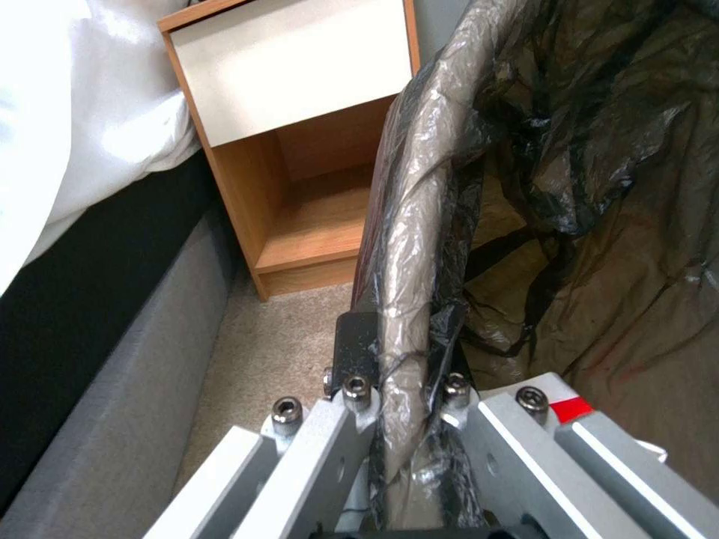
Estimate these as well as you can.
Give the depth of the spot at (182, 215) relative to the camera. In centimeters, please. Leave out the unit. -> 63.7
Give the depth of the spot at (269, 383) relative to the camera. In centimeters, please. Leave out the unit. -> 63.9
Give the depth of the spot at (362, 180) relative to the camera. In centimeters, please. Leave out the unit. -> 89.1
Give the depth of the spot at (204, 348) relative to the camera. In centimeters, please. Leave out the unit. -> 68.2
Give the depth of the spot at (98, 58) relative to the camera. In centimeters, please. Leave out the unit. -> 48.4
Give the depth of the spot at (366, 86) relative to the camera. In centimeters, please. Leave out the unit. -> 56.8
